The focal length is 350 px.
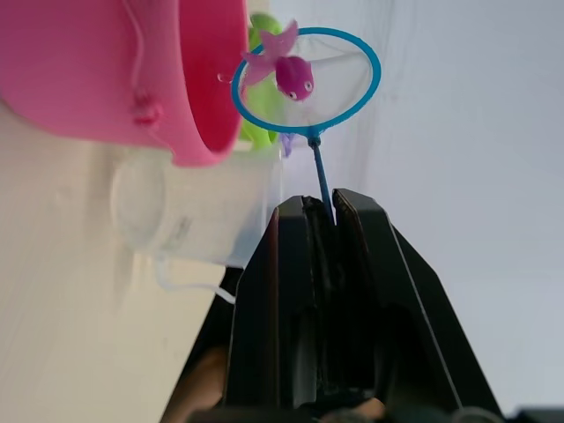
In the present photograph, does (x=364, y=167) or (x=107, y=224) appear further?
(x=364, y=167)

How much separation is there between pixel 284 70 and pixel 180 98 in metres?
0.052

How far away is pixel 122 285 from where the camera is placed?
0.250 metres

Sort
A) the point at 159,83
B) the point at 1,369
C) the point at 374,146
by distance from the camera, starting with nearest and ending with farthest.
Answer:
the point at 159,83
the point at 1,369
the point at 374,146

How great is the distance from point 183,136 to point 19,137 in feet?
0.248

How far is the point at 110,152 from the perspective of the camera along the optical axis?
0.222 metres

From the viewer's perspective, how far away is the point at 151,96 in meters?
0.124

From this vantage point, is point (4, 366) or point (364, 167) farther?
point (364, 167)

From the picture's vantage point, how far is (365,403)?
0.215ft

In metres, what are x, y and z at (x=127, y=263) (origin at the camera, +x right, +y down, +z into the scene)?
(-0.114, 0.040, 0.251)

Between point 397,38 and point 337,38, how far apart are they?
580 millimetres

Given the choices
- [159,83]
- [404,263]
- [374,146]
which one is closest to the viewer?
[404,263]

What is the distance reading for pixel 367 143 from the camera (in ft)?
2.530

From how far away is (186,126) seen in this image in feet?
0.460

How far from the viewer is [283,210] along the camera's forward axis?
0.079m

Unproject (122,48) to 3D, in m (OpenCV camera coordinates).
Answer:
(-0.054, -0.054, 0.114)

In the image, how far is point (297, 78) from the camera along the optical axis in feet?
0.507

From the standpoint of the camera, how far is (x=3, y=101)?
14.1 cm

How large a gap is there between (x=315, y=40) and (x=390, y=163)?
65.4 centimetres

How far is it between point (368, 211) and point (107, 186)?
20.1 centimetres

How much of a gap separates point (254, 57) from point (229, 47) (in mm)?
48

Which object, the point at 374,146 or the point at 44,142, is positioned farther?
the point at 374,146

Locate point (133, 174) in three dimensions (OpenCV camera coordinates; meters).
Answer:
(-0.104, -0.025, 0.239)
